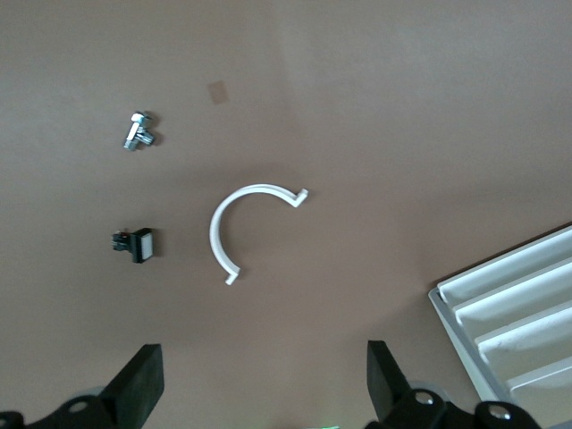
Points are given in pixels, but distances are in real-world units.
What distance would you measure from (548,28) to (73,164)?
0.704 metres

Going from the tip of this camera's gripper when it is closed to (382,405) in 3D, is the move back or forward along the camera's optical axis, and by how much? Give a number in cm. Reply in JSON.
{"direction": "back", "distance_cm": 4.2}

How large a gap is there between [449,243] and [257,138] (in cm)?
34.3

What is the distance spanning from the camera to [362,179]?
0.526m

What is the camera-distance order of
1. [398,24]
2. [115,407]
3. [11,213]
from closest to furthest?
[115,407], [398,24], [11,213]

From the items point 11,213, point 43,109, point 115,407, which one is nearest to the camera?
point 115,407

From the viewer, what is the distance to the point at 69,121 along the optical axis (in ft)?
1.696

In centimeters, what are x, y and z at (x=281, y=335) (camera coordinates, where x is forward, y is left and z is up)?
(61.3, 1.2, -20.8)

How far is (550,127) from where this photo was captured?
19.37 inches

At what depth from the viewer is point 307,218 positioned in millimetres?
547

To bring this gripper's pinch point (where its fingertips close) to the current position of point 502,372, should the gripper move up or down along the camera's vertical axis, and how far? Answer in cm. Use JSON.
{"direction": "down", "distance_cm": 11.9}

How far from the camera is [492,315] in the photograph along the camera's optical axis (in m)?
0.490

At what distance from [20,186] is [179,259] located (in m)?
0.277

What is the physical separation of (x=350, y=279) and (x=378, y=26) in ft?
1.239

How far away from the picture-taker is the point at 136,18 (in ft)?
1.547

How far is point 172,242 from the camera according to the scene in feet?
1.867

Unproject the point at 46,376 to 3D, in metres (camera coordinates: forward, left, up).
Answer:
(0.661, 0.468, -0.305)

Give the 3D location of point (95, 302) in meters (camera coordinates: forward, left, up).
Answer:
(0.609, 0.343, -0.149)

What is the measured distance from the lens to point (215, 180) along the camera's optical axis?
0.535m

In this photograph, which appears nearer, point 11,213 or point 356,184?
point 356,184

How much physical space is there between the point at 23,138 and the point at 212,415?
58.9cm

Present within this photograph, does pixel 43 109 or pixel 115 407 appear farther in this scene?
pixel 43 109

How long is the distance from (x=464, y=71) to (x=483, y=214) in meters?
0.214

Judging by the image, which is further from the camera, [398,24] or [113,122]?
[113,122]

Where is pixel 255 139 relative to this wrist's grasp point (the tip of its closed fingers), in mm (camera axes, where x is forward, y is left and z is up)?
(350, 40, 179)

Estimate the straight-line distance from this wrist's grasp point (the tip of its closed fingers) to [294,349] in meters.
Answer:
0.488

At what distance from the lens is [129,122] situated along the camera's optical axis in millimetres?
514
